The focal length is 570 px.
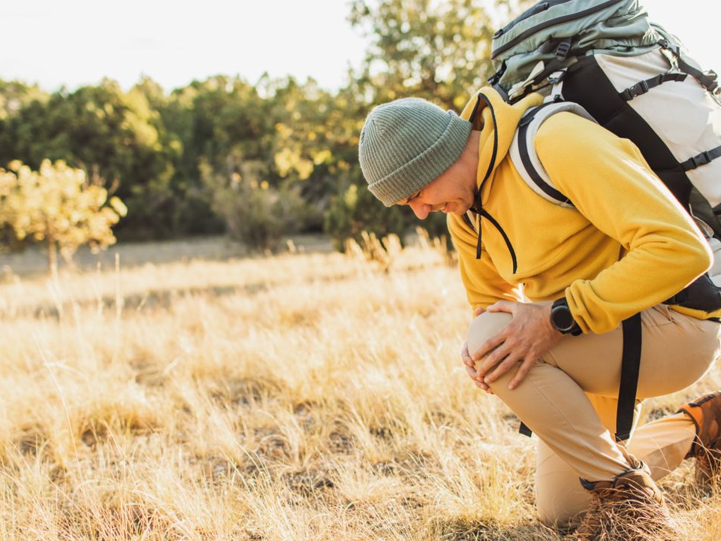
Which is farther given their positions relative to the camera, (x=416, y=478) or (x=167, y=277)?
(x=167, y=277)

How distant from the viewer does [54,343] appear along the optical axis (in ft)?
17.0

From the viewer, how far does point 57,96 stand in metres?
26.0

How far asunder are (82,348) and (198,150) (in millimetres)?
26156

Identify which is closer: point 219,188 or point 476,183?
point 476,183

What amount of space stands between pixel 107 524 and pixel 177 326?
156 inches

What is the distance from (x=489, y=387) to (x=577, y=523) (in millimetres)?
625

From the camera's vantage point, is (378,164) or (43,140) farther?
(43,140)

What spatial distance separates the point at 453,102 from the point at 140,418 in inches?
341

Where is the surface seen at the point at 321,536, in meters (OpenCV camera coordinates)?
(-0.13, 0.91, 1.94)

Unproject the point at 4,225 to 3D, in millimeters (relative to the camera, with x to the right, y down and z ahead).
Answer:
(-7666, -964, 12333)

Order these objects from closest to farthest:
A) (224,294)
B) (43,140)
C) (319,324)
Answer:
1. (319,324)
2. (224,294)
3. (43,140)

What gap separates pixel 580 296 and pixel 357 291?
5024 millimetres

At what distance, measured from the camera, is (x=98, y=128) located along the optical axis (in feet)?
81.3

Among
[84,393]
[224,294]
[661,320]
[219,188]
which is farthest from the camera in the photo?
[219,188]

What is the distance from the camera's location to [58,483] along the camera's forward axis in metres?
2.70

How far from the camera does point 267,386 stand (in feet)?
12.5

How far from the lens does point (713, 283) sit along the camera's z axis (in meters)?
1.69

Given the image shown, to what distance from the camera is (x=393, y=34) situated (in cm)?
1059

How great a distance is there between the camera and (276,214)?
17.7 metres

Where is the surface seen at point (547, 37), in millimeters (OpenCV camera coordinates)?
(582, -722, 1751)

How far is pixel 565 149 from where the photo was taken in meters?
1.52

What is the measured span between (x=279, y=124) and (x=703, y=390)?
1051 centimetres
